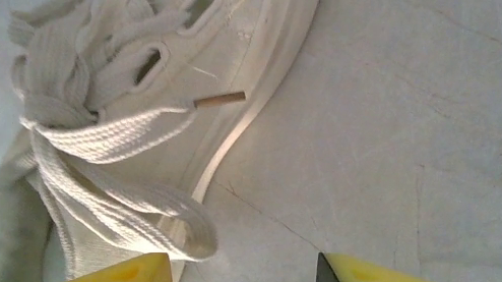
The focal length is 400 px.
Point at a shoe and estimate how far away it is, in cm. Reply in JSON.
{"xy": [139, 94], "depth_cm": 15.6}
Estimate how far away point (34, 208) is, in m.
0.179
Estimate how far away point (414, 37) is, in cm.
17.7
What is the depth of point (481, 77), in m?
0.166
